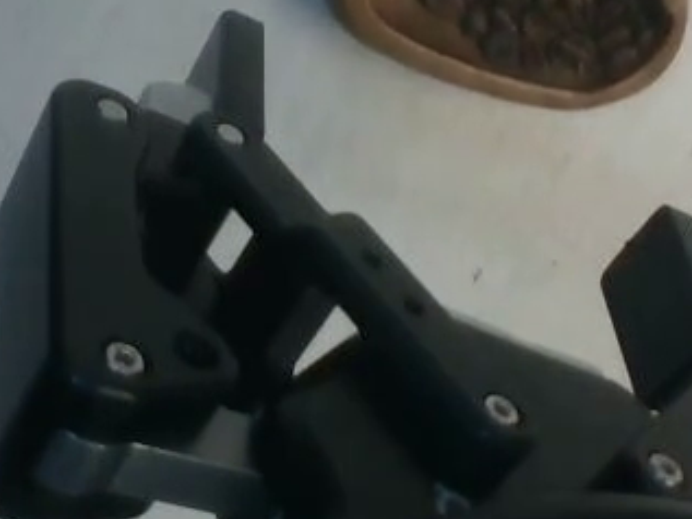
What is the distance between the camera and the surface at (433, 177)?
around 0.385 m
camera to the surface at (70, 22) distance pls
around 0.344 m
Could you work out the distance between the surface at (376, 118) and the surface at (614, 153)?
around 0.071 m
Estimate the camera's range to the surface at (376, 118).
around 0.372 m
how far away is the surface at (378, 169) from the camera in this shot
around 0.381 m
What's the z-distance of the surface at (614, 153) from the camera?
around 0.388 m
Measure the surface at (378, 169) to the surface at (531, 175), straight line.
around 0.045 m
Please tell me the depth of the surface at (531, 175) as seen from the camera.
around 0.389 m
